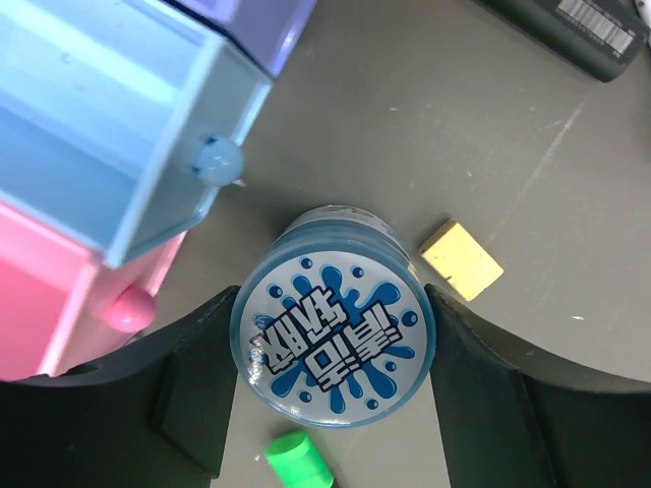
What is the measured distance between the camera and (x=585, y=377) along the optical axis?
6.5 cm

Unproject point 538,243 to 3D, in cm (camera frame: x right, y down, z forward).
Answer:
(9.7, -0.1, 18.4)

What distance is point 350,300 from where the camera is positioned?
0.116 m

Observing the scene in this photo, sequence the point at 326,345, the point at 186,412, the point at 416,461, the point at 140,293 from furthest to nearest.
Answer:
the point at 416,461 > the point at 140,293 > the point at 326,345 > the point at 186,412

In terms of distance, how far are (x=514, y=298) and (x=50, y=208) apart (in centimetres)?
19.2

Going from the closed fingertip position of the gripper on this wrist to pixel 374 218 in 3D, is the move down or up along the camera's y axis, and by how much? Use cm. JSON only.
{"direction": "up", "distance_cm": 3.1}

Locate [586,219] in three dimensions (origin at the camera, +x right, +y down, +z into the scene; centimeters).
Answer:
(11.7, -1.2, 18.0)

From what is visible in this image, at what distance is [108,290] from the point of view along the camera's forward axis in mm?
144

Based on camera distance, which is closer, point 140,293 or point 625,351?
point 140,293

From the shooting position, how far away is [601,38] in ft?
0.509

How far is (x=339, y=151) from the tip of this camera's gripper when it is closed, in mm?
67

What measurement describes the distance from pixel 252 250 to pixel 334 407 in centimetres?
9.1

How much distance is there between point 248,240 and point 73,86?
0.102 meters

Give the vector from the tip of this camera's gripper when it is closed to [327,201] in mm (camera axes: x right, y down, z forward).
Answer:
(-3, -39, 35)

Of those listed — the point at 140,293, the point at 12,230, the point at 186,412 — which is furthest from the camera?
the point at 12,230

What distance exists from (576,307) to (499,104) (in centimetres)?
10.4

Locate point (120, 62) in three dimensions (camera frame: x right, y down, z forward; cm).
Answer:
(-9.1, -7.9, 17.0)

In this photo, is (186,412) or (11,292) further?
(11,292)

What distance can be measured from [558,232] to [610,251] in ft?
0.088

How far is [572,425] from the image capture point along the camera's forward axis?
5.2 centimetres

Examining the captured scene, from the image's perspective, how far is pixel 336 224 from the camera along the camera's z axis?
13.8cm

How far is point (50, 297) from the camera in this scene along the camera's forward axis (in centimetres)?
19.6

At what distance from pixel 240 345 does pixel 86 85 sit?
0.139 meters

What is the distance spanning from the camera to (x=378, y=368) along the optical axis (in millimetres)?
121

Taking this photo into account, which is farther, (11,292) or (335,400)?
(11,292)

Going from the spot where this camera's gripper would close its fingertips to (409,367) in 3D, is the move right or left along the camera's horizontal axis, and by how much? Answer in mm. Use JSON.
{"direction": "right", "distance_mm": 23}

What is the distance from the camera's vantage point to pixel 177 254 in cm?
19.3
